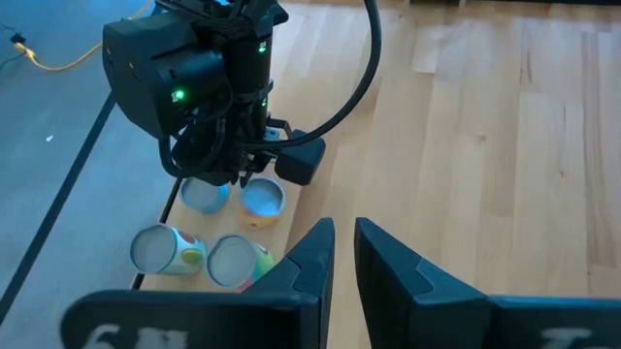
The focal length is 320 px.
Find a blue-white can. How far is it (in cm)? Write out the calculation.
Location: (204, 197)
Edges: (179, 191), (226, 201)
Apparent span = sqrt((226 - 179)**2 + (201 - 191)**2) = 48 px
Physical span ~ 7.2 cm
Depth = focal length * physical span / apparent span = 320 * 7.2 / 48 = 48.0 cm
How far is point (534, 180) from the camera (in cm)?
47.9
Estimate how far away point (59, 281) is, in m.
1.46
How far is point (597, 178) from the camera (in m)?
0.47
